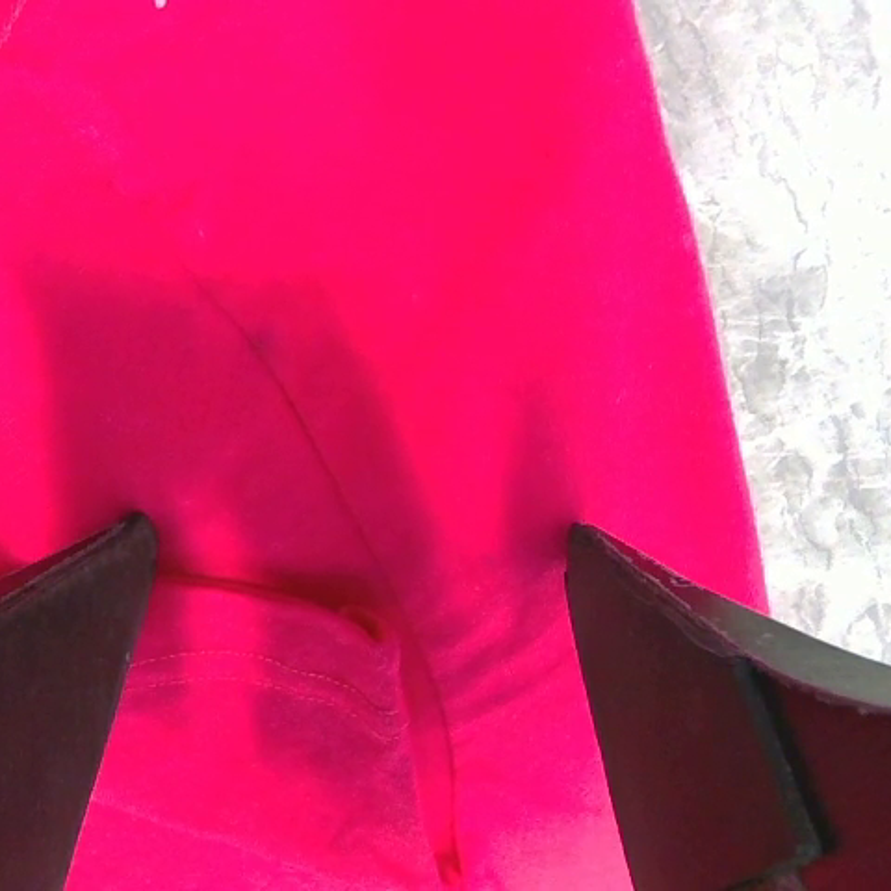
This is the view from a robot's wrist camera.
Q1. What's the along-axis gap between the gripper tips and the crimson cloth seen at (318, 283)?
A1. Roughly 1.1 in.

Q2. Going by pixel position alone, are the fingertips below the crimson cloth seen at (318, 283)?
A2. Yes.

